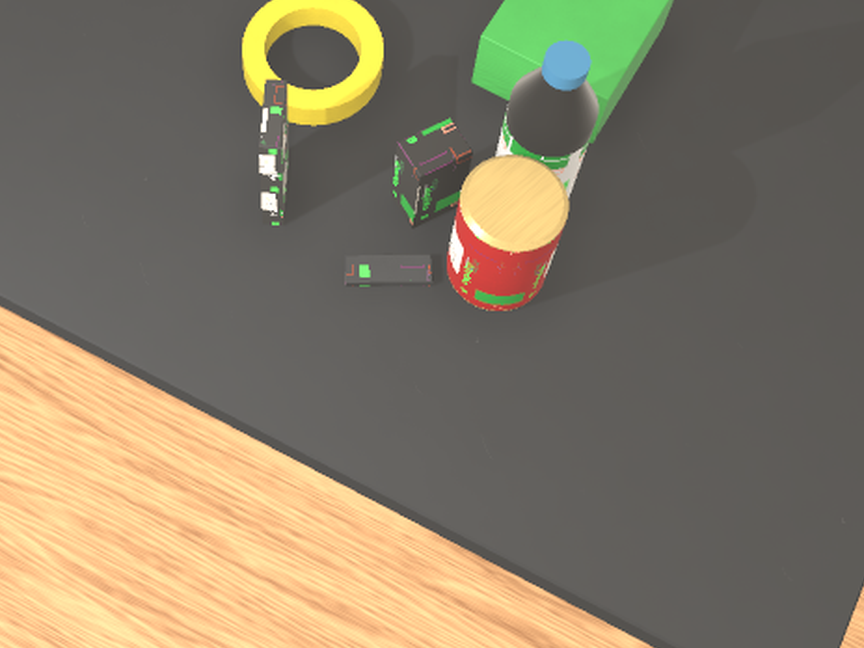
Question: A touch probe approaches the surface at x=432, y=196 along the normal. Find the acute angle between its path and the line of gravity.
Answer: 90°

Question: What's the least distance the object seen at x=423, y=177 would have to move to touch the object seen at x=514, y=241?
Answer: 2.0 centimeters

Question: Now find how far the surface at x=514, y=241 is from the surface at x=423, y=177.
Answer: 9.1 centimeters

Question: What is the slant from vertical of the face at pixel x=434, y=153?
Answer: 90°

